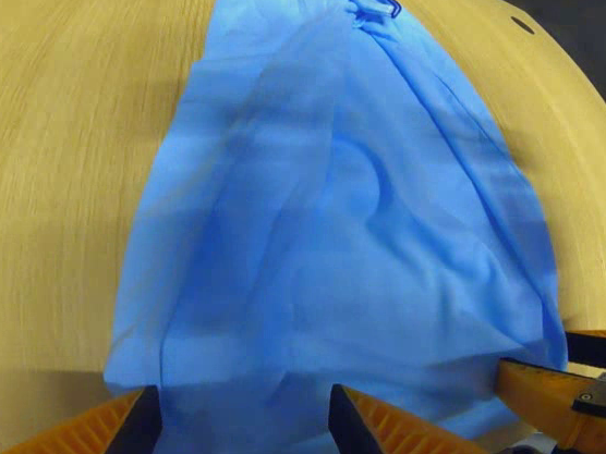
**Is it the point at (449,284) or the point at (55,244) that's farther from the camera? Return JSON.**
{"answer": "point at (449,284)"}

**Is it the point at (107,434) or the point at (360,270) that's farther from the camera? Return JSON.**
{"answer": "point at (360,270)"}

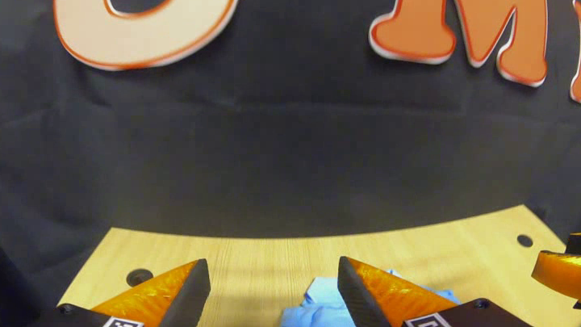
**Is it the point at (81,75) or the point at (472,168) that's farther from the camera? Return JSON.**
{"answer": "point at (472,168)"}

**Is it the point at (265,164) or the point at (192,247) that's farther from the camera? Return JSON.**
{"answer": "point at (192,247)"}

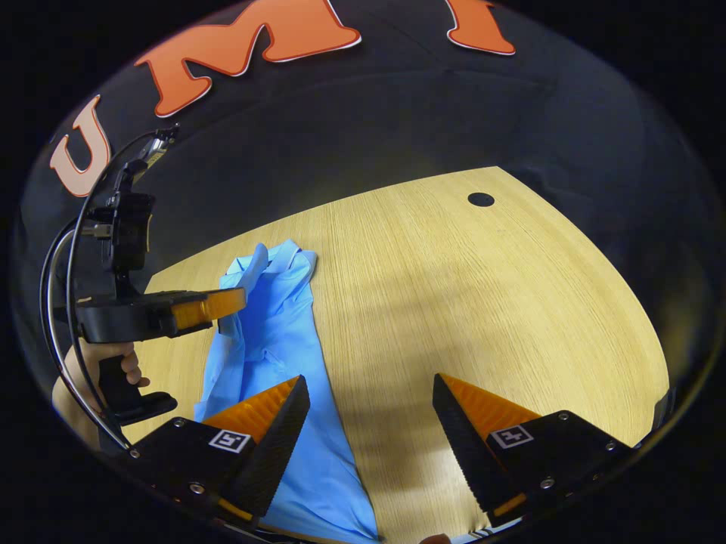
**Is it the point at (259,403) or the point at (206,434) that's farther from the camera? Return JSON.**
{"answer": "point at (259,403)"}

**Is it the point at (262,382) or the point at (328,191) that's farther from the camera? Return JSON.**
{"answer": "point at (328,191)"}

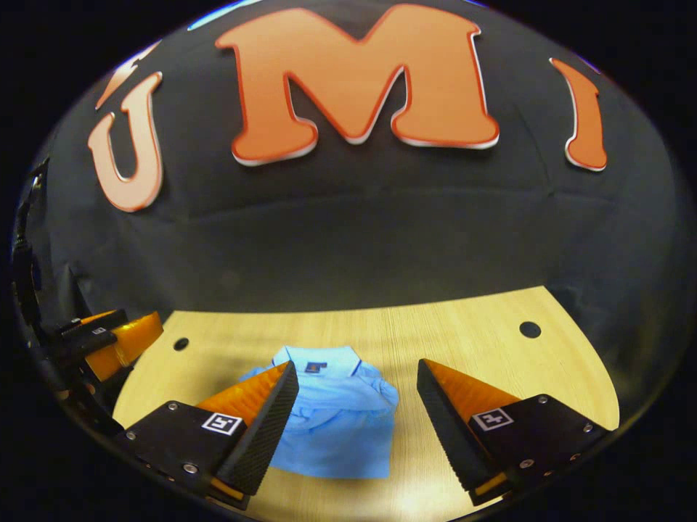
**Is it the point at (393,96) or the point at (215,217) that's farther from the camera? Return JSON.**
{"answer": "point at (215,217)"}

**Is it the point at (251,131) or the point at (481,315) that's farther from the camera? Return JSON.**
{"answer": "point at (481,315)"}

